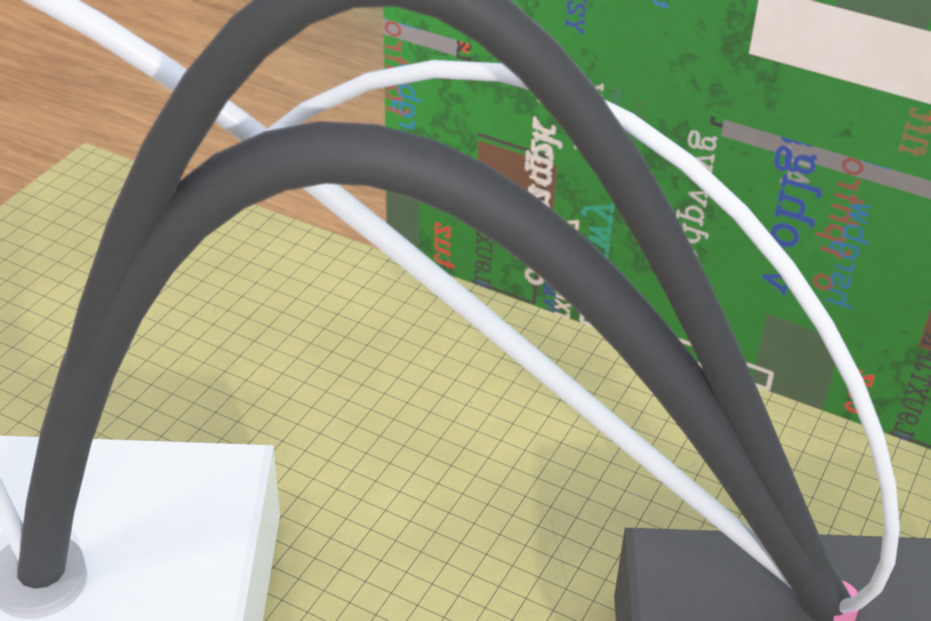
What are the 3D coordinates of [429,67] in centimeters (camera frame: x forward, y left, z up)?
(27.9, 0.7, 4.9)

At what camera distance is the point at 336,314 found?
1.711 ft

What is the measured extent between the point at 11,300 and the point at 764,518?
12.12 inches

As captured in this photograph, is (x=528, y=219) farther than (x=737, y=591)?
No

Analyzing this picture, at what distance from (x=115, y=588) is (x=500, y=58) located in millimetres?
203

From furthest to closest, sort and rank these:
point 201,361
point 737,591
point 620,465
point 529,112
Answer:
point 529,112 → point 201,361 → point 620,465 → point 737,591

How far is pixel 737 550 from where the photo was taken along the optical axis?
0.395 m

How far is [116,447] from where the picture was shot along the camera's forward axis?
1.373 feet

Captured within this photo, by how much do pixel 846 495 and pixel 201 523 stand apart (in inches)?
8.30

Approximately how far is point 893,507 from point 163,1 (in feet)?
6.019

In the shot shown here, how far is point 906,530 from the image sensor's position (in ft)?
1.474

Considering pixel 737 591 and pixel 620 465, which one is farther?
pixel 620 465

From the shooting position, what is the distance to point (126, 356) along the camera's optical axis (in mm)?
501

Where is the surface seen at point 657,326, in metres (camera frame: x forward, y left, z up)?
(0.303, -0.042, -0.004)

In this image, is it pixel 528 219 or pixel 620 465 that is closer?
pixel 528 219

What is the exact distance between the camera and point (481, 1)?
0.244 m

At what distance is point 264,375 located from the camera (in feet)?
1.626

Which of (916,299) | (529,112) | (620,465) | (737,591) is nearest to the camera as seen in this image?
(737,591)

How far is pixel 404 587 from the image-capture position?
0.427m

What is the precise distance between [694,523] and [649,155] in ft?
1.268

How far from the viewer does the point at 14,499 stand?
15.84 inches

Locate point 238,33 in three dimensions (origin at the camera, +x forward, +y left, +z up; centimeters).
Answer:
(24.9, 4.1, 5.0)

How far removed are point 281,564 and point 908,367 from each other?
0.484 metres
